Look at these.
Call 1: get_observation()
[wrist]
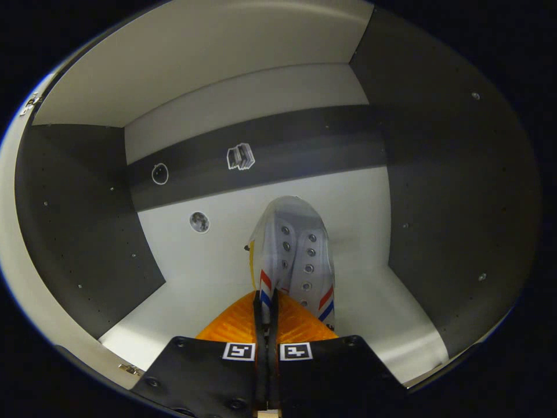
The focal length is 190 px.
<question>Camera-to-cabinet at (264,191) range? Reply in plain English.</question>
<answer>I'd estimate 28.9 cm.</answer>
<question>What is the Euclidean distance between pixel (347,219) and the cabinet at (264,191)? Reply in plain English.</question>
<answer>Straight line: 14.1 cm.</answer>
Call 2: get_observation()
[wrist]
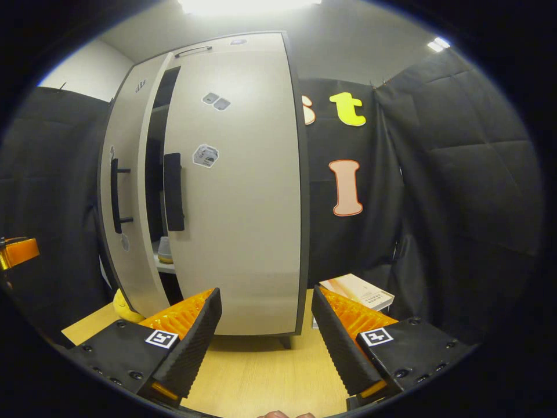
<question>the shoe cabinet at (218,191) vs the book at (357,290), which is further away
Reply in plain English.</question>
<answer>The book, I'd say.</answer>
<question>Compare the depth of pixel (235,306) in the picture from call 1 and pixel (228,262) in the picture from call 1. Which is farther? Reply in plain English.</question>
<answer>The farther one is pixel (228,262) in the picture from call 1.</answer>
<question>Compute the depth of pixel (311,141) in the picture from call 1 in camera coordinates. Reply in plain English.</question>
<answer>Approximately 26.5 cm.</answer>
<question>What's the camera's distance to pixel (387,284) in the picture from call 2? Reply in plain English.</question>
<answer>About 77.2 cm from the camera.</answer>
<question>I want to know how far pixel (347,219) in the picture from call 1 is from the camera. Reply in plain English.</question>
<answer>Close to 28.5 cm.</answer>
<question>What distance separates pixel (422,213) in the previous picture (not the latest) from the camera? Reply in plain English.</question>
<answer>The camera is 17.8 cm from pixel (422,213) in the previous picture (not the latest).</answer>
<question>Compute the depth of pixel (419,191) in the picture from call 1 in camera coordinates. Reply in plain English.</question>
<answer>17.8 cm, roughly.</answer>
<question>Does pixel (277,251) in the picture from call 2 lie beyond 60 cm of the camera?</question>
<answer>no</answer>
